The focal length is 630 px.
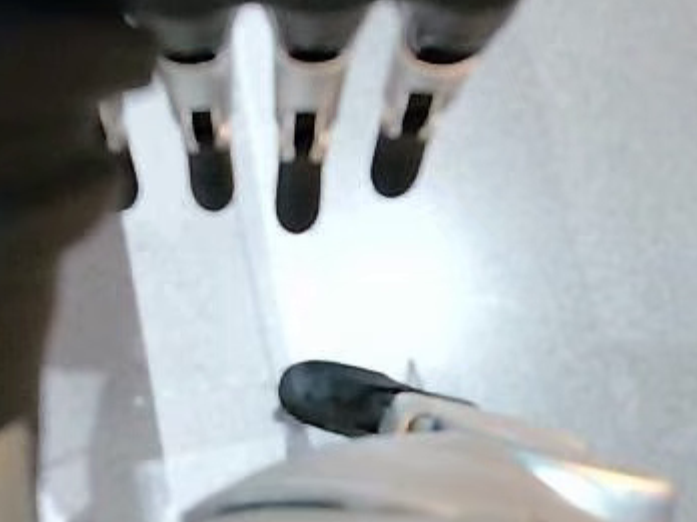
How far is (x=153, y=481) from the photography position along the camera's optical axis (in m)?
0.57

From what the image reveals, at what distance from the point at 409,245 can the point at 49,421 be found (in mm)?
393

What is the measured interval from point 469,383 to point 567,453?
0.803ft

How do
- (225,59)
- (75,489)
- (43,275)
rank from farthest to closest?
(75,489) > (225,59) > (43,275)

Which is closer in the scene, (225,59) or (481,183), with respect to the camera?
(225,59)

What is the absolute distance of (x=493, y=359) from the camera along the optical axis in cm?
58.8

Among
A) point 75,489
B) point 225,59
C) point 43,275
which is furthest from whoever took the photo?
point 75,489

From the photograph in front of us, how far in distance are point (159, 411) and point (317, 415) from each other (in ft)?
0.53

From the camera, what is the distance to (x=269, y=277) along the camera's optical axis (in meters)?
0.61

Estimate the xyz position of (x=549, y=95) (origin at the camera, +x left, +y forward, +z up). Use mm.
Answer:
(-169, 637, 140)

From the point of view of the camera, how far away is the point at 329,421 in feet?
1.77

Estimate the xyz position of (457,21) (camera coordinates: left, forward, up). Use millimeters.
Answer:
(-14, 102, 33)

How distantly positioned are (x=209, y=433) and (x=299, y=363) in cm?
11.1

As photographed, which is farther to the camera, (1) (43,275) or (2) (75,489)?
(2) (75,489)

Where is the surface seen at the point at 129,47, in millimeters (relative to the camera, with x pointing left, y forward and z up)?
(20, 60, 20)

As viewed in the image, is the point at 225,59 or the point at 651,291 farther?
the point at 651,291

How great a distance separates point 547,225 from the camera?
61.2 cm

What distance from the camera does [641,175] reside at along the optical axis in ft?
2.03

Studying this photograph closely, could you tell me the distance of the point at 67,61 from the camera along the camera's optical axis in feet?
0.18

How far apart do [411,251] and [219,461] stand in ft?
0.87

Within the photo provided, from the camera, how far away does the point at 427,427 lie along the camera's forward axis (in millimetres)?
395

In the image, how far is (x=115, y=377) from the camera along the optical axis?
58.8cm

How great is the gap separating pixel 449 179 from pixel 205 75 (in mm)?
498
